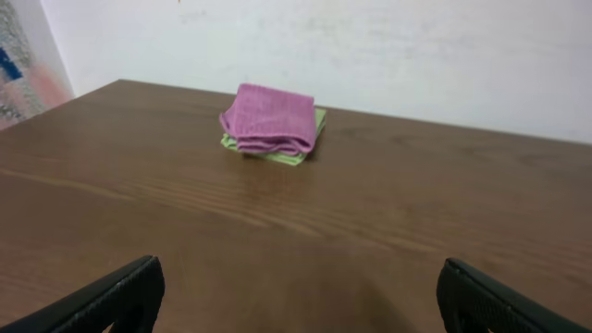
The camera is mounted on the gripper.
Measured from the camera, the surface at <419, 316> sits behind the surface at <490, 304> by 18.0 cm.
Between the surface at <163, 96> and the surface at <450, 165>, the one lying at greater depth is the surface at <163, 96>.
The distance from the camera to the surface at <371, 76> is 59.8 cm.
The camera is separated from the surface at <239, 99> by 46.0 cm.
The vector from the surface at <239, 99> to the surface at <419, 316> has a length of 36.6 cm.
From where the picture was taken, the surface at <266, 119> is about 42.3 cm away.
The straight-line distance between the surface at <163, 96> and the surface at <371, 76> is 42.6 cm.
